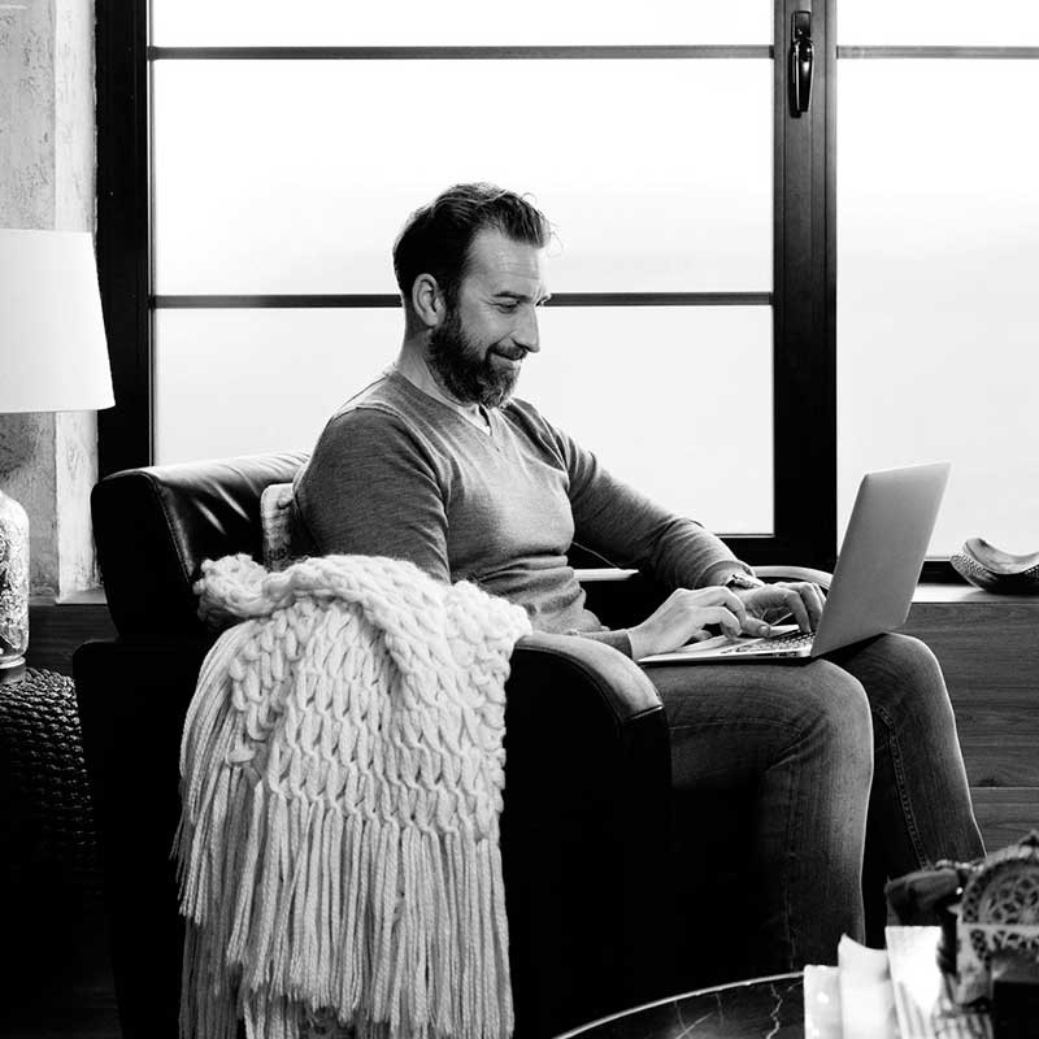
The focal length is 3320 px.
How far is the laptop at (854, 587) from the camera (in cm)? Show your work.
Edge pixels: (702, 663), (942, 464)
Physical size: about 36.8 cm
Size in the image = sqrt((942 - 702)^2 + (663 - 464)^2) = 312 px
Distance from the camera = focal length * physical size / size in the image = 3320 * 36.8 / 312 = 391.6 cm
